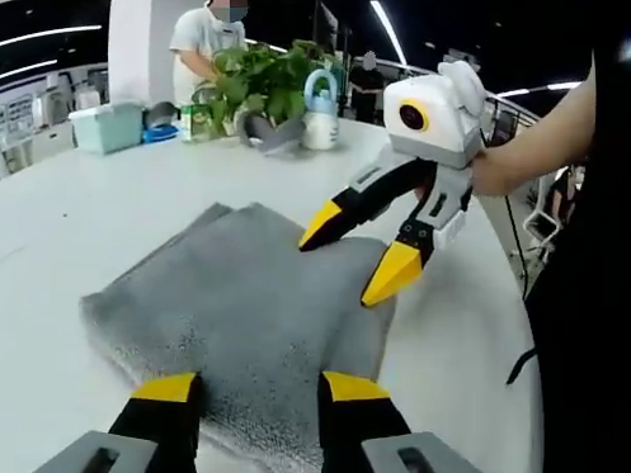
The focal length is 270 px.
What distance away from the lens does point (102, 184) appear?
1.160 ft

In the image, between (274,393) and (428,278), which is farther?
(428,278)

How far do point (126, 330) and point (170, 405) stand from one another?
74 mm

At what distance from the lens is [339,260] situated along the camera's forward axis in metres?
0.210

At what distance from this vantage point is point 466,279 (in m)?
0.267

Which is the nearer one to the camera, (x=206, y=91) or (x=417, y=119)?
(x=417, y=119)

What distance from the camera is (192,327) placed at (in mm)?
126

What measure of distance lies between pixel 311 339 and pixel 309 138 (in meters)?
0.571

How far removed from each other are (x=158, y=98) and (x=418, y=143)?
10.792 ft

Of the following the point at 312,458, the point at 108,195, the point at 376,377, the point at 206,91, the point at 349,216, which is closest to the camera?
the point at 312,458

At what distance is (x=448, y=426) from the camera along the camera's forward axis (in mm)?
123

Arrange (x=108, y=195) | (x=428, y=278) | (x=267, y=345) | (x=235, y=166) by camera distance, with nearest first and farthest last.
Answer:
(x=267, y=345), (x=428, y=278), (x=108, y=195), (x=235, y=166)

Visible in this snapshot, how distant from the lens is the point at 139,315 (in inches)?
5.04

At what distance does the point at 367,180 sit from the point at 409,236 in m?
0.074

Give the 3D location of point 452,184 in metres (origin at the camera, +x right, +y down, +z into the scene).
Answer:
(0.110, -0.042, 0.192)

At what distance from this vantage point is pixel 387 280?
166mm

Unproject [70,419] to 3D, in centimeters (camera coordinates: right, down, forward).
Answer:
(-13.4, 10.5, 7.6)

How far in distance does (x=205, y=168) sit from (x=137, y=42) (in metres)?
3.217

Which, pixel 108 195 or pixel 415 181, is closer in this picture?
pixel 415 181

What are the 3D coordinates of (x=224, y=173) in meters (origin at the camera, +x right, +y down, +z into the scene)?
(-0.153, -0.111, 0.433)

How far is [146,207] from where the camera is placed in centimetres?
29.9

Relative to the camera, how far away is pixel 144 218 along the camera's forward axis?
27.4 cm

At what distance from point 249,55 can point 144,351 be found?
2.157 feet
